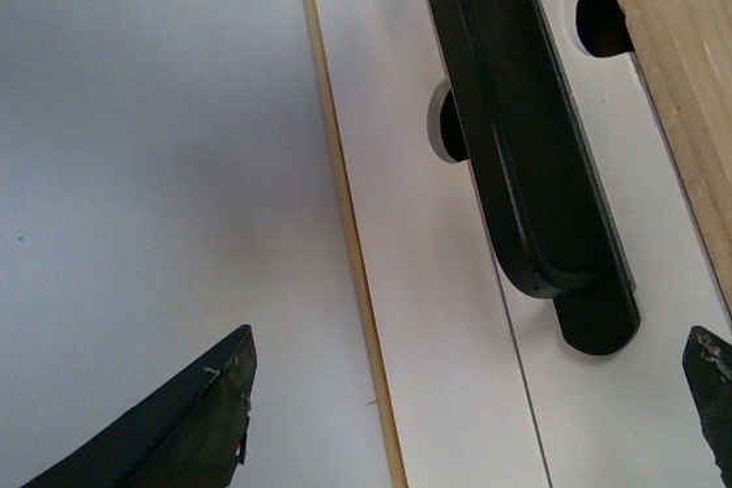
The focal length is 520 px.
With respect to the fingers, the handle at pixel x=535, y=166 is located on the right.
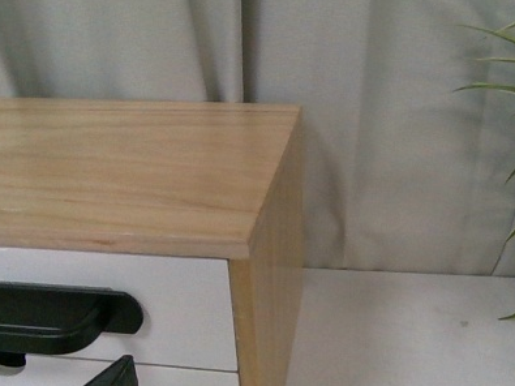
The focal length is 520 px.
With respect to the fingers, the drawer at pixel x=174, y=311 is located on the left.
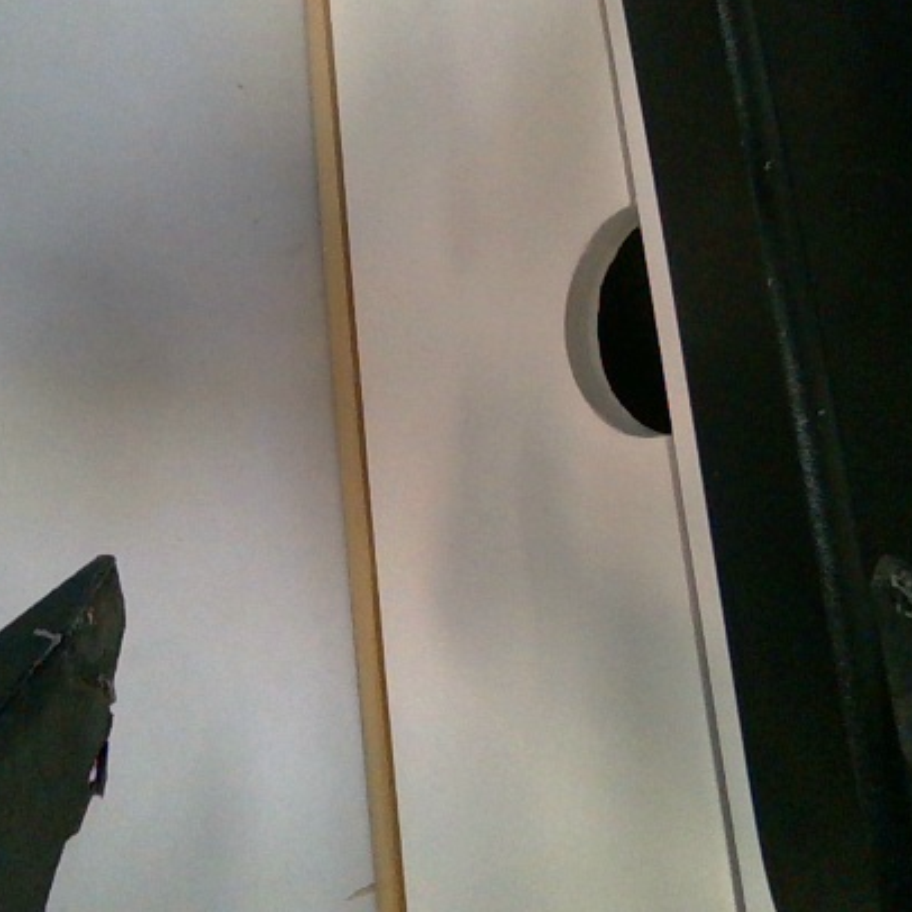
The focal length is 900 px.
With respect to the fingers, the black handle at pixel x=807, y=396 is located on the right.
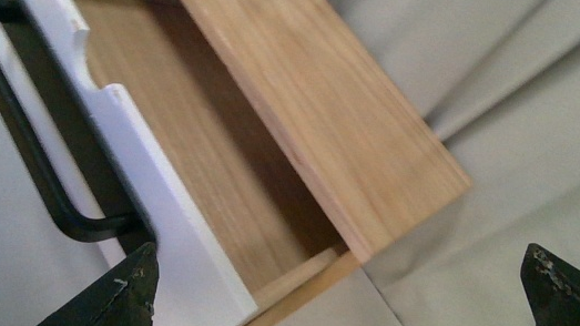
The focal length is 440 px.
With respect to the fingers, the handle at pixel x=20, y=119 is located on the left.
